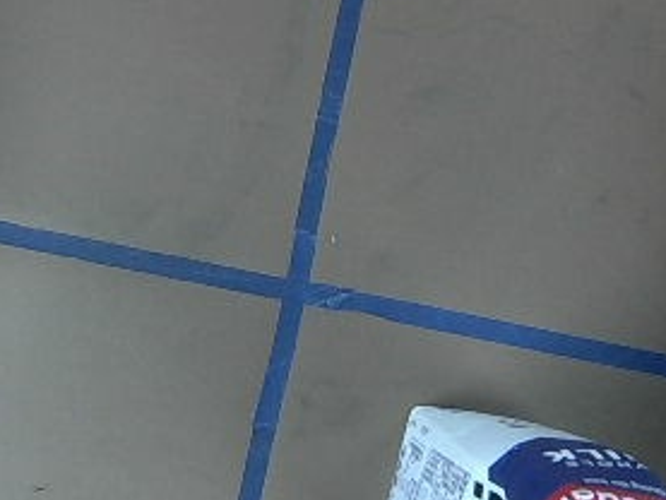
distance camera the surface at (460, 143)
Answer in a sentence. The photo places the surface at (460, 143) at a depth of 49.8 cm.
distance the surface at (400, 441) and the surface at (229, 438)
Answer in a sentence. As the crow flies, the surface at (400, 441) to the surface at (229, 438) is 7.6 cm.
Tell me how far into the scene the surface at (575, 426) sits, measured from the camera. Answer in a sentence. From the viewpoint of this photo, the surface at (575, 426) is 51.2 cm away.
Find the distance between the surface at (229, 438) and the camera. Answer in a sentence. The estimated depth of the surface at (229, 438) from the camera is 49.8 cm.
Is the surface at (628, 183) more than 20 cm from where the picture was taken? Yes.
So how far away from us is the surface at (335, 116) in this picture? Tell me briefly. The surface at (335, 116) sits 49.2 cm from the camera.
